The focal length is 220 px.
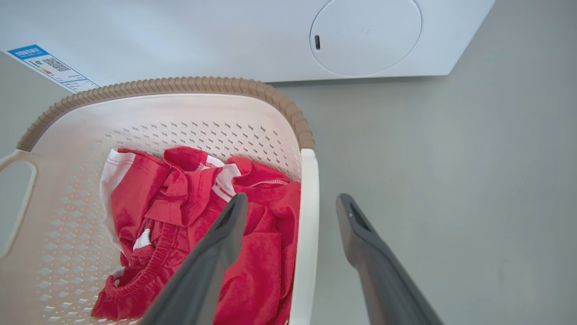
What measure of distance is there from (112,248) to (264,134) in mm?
214

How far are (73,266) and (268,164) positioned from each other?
219mm

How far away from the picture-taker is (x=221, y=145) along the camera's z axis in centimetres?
24.6

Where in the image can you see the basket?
(180, 84)

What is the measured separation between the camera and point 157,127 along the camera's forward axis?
0.23 m

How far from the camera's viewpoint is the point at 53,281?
198mm

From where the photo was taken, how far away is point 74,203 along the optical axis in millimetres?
221

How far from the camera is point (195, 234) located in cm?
23.0

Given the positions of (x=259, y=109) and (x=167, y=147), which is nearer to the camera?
(x=259, y=109)

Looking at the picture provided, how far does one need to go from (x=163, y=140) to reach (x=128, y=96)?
0.207 ft

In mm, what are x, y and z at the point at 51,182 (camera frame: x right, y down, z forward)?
(-219, 0, 200)

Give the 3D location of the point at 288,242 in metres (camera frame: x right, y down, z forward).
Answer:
(-0.001, 0.063, 0.229)

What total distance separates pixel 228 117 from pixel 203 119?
28mm

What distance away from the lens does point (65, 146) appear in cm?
20.6

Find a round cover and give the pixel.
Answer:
[365, 36]

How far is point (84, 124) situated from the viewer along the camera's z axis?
209 mm

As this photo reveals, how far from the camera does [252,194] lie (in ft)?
0.78
